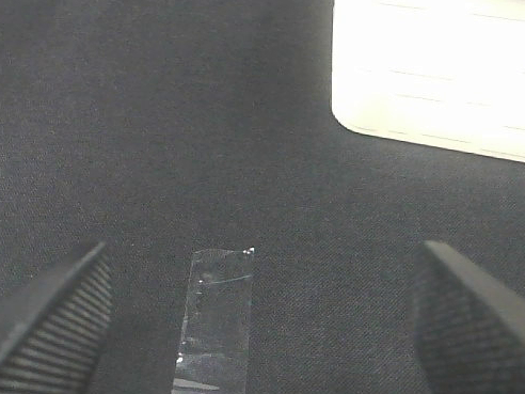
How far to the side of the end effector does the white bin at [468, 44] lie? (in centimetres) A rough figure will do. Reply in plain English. The lateral move that lines the hand up with the white bin at [468, 44] is 14 cm to the right.
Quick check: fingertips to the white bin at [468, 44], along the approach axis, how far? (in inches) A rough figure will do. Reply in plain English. To be level with the white bin at [468, 44], the gripper must still advance 9 in.
